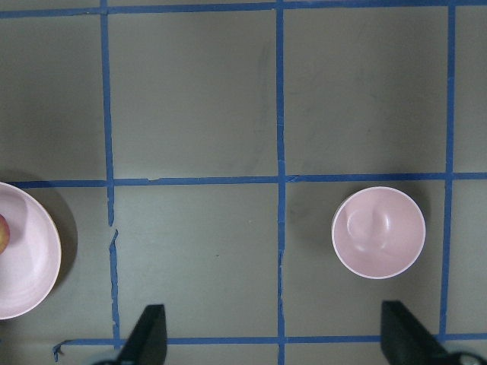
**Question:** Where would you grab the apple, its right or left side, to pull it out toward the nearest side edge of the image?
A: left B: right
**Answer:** A

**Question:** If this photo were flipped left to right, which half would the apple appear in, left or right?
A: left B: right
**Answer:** B

